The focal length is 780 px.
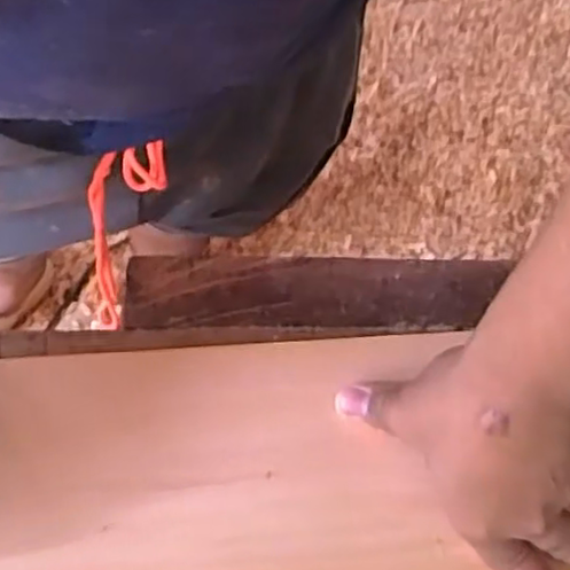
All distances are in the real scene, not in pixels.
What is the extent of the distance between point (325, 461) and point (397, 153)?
1.00 m

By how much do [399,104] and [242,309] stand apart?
99.0 cm

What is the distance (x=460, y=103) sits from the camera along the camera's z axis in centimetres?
140.4

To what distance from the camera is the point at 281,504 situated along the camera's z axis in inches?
16.59

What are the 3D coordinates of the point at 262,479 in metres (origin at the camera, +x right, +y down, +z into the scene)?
(-0.013, 0.106, 0.427)

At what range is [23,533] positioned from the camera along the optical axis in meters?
0.40

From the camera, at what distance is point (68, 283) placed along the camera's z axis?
1247 millimetres

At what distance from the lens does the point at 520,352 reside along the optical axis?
327mm

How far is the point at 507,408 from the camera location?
1.133ft

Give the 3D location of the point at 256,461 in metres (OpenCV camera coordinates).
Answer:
(-0.016, 0.097, 0.431)

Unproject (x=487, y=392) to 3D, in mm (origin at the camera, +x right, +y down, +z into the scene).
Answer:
(88, 47, 345)

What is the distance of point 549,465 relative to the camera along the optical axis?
1.205 feet

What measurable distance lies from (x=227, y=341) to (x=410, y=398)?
0.418 feet

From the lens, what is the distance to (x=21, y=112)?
0.35 metres

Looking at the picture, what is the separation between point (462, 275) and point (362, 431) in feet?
0.44

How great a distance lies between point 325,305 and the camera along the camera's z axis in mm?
490

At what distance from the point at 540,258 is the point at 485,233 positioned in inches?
37.87

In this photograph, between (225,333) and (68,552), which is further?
(225,333)

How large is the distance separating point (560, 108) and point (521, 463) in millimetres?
1156
